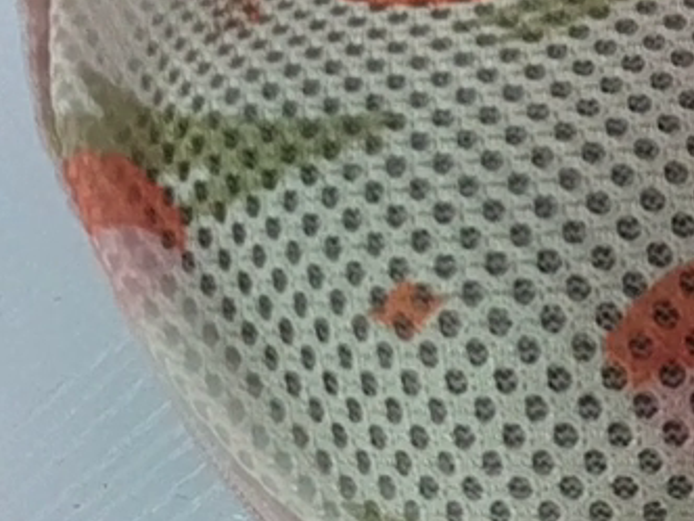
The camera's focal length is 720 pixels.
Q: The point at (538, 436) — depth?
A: approx. 62 millimetres
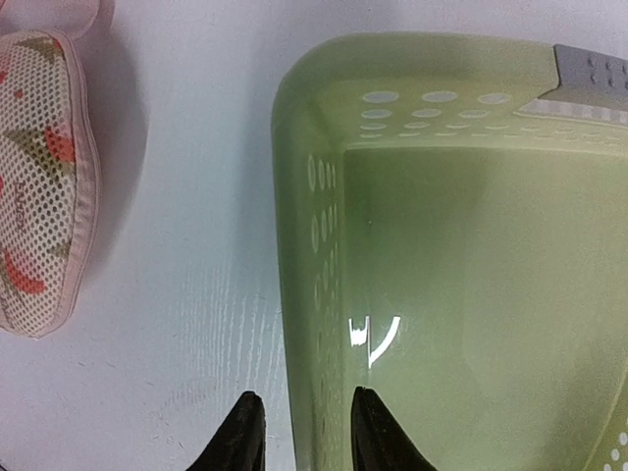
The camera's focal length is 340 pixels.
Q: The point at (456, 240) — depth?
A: approx. 145 millimetres
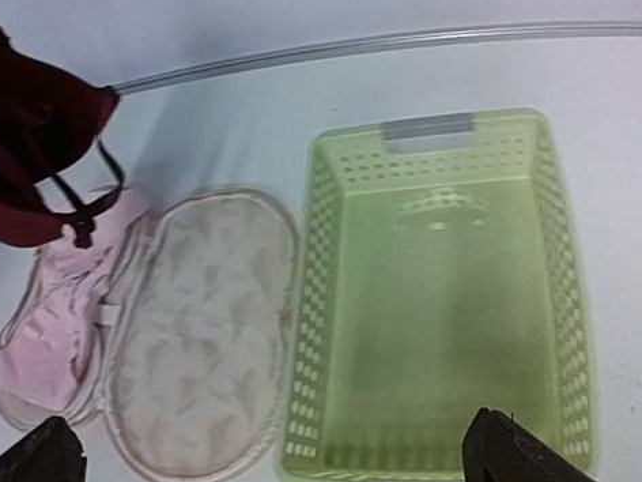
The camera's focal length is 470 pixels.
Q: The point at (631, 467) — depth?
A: approx. 279 millimetres
